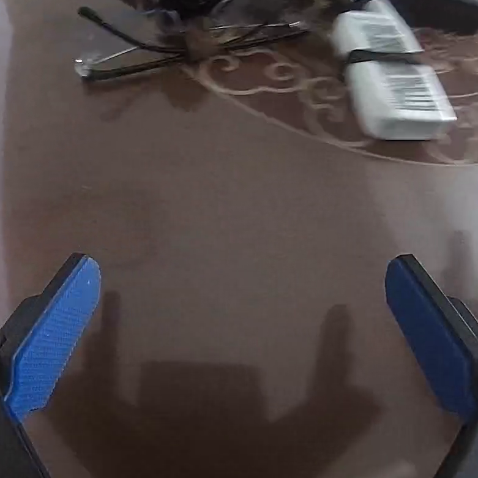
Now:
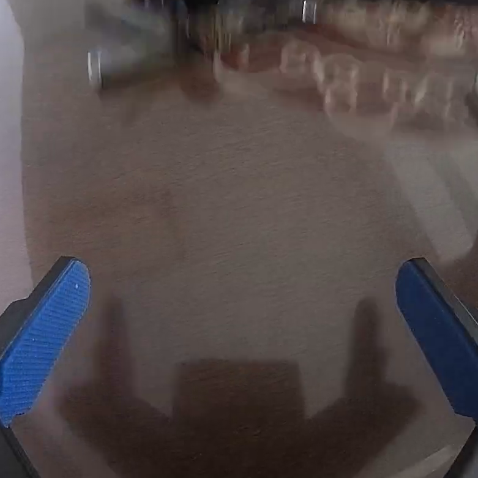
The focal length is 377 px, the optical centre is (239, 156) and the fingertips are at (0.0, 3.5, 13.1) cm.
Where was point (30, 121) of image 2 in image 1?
[14, 114]
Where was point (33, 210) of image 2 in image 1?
[12, 204]
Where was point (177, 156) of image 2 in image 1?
[159, 161]
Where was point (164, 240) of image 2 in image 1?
[140, 241]
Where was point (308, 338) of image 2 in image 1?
[275, 342]
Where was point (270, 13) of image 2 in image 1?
[262, 26]
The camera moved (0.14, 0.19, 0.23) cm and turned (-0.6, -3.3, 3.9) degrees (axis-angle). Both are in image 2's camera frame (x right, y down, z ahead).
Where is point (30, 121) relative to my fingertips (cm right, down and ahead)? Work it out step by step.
Match in image 1: (14, 114)
Lens distortion: too large to triangulate
Estimated depth ≈ 17.7 cm
Right of the camera ≈ -11.0 cm
Down from the camera ≈ -1.9 cm
Offset = (right, down, depth) - fingertips = (-11.0, -1.9, 17.7) - (0.0, 3.5, 13.1) = (-11.0, -5.4, 4.6) cm
Between the fingers? no
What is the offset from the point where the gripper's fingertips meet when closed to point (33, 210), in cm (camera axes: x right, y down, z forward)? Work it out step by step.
Match in image 1: (12, 204)
Lens distortion: too large to triangulate
Estimated depth ≈ 15.0 cm
Right of the camera ≈ -9.3 cm
Down from the camera ≈ 2.4 cm
Offset = (right, down, depth) - fingertips = (-9.3, 2.4, 15.0) - (0.0, 3.5, 13.1) = (-9.3, -1.1, 1.9) cm
Between the fingers? no
